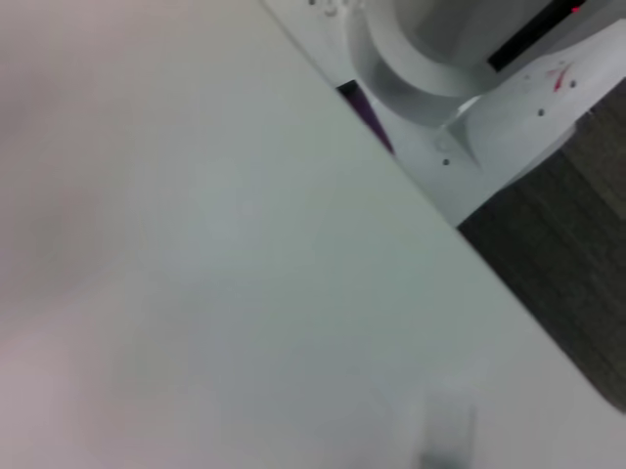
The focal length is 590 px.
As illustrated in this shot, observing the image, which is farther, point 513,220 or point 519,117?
point 513,220

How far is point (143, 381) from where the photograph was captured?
190 mm

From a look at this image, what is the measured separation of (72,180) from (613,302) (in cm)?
117.3

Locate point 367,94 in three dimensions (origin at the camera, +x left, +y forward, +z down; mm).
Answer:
(-73, 724, -174)

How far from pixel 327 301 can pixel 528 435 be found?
0.08 metres

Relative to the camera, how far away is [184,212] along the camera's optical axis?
19.6 centimetres

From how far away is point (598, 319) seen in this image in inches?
45.11

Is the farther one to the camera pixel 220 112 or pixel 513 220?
pixel 513 220

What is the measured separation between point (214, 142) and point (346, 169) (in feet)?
0.15

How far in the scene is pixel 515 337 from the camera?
0.21 m

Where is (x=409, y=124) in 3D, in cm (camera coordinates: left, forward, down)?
(-12.8, 74.3, -14.1)

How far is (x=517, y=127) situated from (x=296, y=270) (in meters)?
0.64

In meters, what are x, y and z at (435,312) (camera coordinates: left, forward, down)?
(-0.044, 0.204, 0.026)

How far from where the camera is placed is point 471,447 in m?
0.20

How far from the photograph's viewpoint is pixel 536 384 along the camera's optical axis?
0.678ft

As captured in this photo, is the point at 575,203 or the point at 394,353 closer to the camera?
the point at 394,353

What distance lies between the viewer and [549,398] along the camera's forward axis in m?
0.21

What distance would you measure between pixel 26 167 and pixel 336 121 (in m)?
0.10

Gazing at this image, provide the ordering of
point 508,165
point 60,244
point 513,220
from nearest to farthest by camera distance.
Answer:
point 60,244, point 508,165, point 513,220

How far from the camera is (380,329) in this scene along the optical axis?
0.20 m

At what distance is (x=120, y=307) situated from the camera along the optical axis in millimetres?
191

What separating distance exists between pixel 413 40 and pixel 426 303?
1.645ft

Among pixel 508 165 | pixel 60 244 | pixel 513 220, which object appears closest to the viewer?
pixel 60 244
